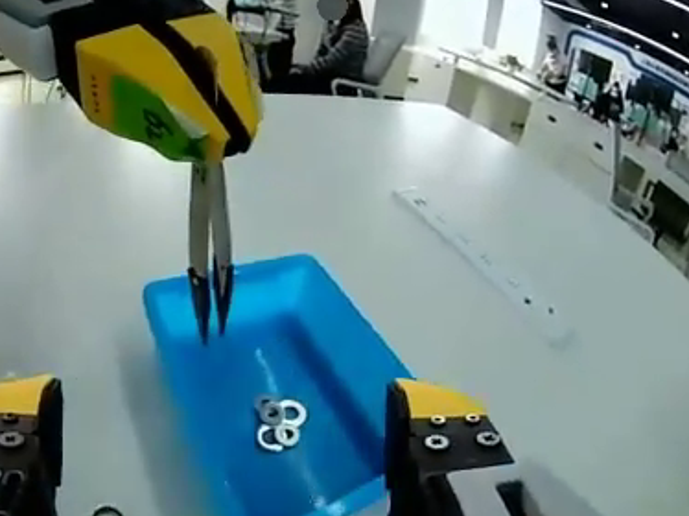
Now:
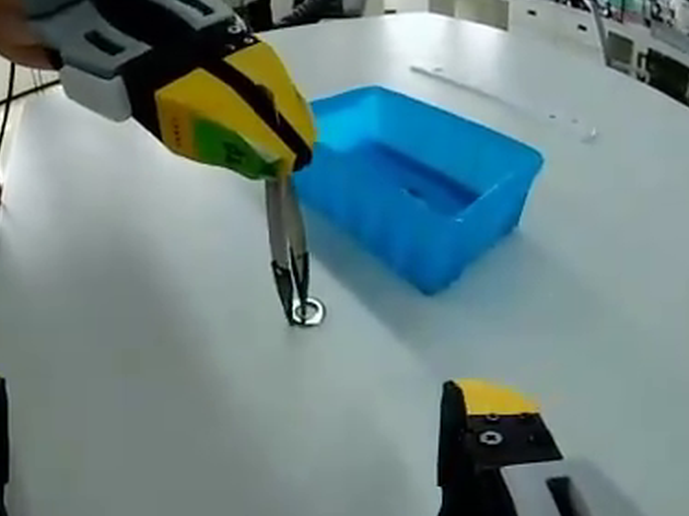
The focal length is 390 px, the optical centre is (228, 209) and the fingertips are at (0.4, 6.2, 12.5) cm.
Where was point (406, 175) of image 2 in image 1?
[307, 382]
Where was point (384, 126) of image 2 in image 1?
[301, 305]
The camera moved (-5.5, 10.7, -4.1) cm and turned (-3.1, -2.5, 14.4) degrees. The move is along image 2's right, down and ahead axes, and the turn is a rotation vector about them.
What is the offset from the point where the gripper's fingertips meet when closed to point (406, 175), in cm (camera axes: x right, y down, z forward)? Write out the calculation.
Same point in image 1: (307, 382)
Lens distortion: too large to triangulate
Depth ≈ 27.9 cm
Right of the camera ≈ 13.8 cm
Down from the camera ≈ -2.6 cm
Offset = (right, down, depth) − fingertips = (13.8, -2.6, 27.9) − (0.4, 6.2, 12.5) = (13.4, -8.8, 15.4) cm
Between the fingers? no
